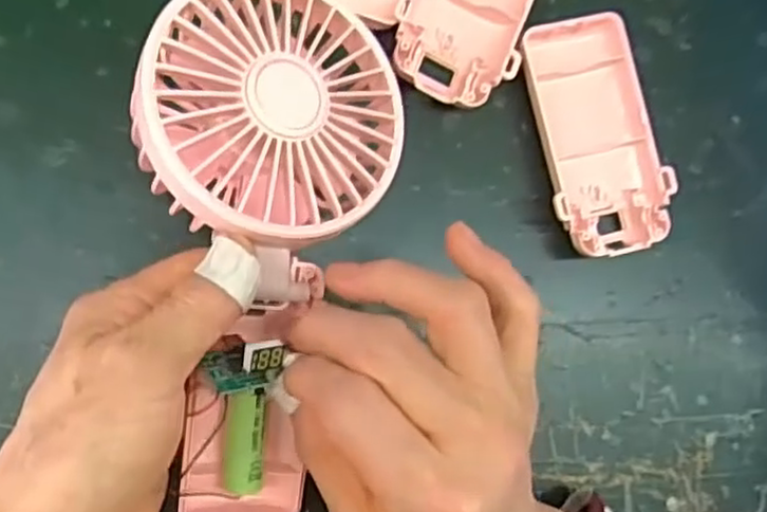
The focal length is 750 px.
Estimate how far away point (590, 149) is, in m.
0.302
